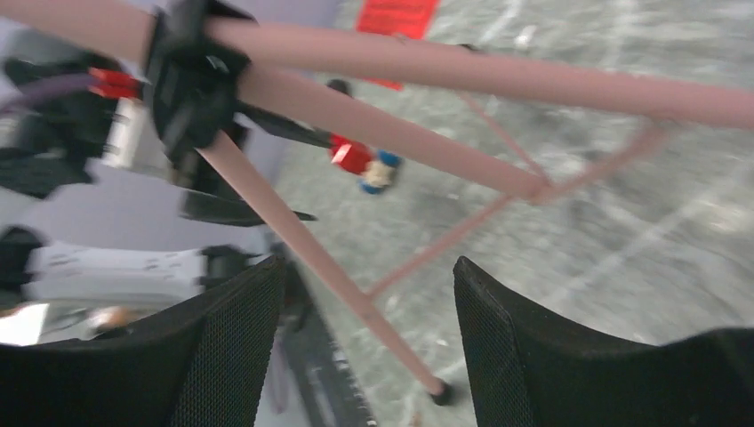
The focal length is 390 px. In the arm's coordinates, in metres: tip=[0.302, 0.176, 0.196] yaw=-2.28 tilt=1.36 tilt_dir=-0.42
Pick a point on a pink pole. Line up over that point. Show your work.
Pink pole: at (223, 156)
Going straight down, the gripper lands at: (605, 296)
Offset right in the image ≈ -0.034 m
Offset up in the image ≈ 0.044 m
Image right, in the arm's axes = (cos(yaw), sin(yaw)) = (cos(-2.28), sin(-2.28)) = (-0.651, -0.759)
Image up, in the arm's axes = (-sin(yaw), cos(yaw)) = (0.759, -0.651)
Move = offset right × image right + offset up × image up = -0.034 × (-0.651, -0.759) + 0.044 × (0.759, -0.651) = (0.056, -0.003) m
Goal = tip + move = (0.302, 0.176) + (0.056, -0.003) = (0.358, 0.173) m
Distance to move = √(0.056² + (-0.003)²) = 0.056 m
Lined up before the move (within 0.02 m)? 0.056 ≥ 0.02, so no
